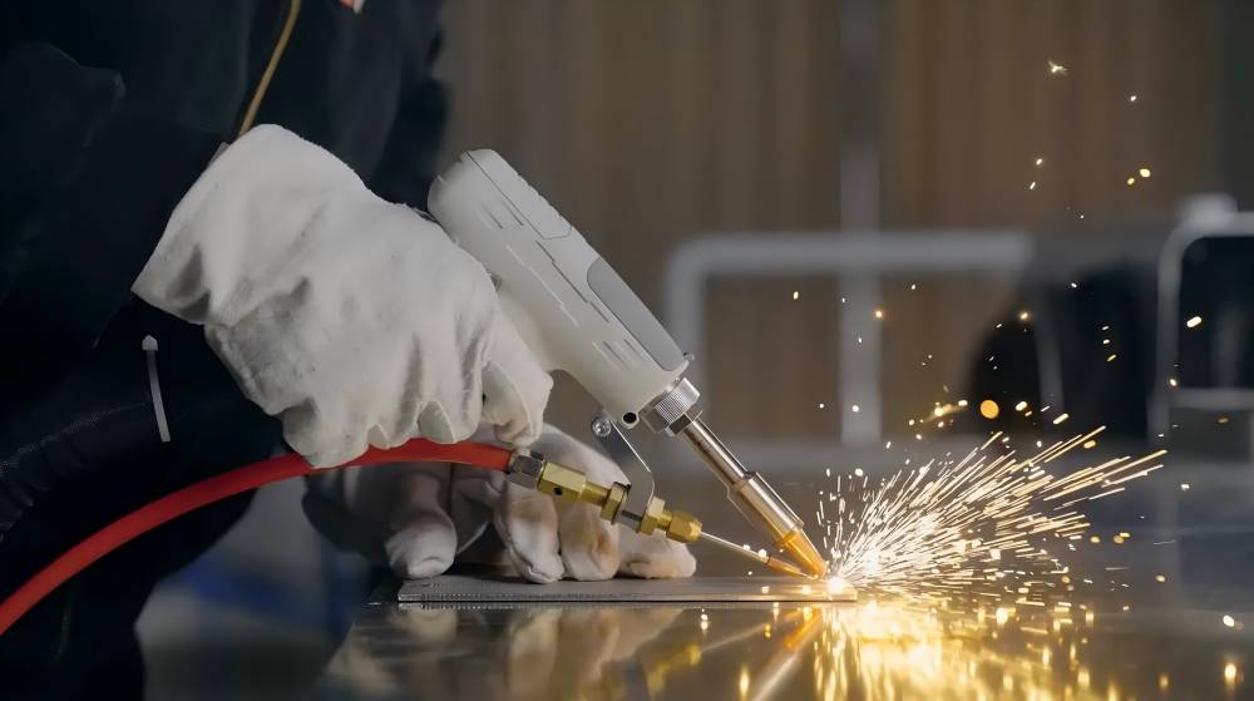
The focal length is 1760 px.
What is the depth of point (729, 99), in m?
1.231
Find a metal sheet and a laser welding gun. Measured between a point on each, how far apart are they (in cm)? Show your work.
Metal sheet: pixel (622, 590), depth ~ 96.8 cm
Laser welding gun: pixel (598, 346), depth ~ 92.7 cm
Difference across the image ~ 13.4 cm
Depth difference = 96.8 - 92.7 = 4.1 cm
Straight-line distance = sqrt(difference across the image**2 + depth difference**2) = sqrt(13.4**2 + 4.1**2) = 14.0 cm
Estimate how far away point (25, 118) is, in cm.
82.7
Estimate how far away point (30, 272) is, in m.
0.832
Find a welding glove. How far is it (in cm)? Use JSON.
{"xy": [340, 306], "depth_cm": 82.7}
